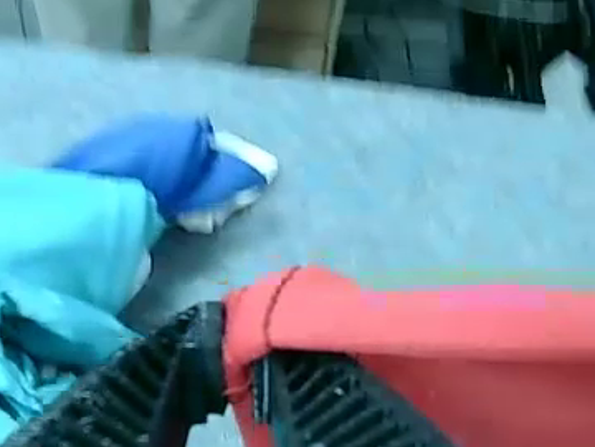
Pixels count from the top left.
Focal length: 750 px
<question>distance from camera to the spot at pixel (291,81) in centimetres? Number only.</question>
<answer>59.2</answer>
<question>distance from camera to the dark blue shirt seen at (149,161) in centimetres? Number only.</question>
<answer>44.0</answer>
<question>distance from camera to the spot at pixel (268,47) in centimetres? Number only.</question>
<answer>109.6</answer>
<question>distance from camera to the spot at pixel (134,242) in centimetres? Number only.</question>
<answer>41.4</answer>
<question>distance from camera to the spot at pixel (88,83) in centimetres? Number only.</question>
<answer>58.2</answer>
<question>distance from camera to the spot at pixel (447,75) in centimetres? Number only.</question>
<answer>141.3</answer>
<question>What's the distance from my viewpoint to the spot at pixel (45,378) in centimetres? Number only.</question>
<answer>37.7</answer>
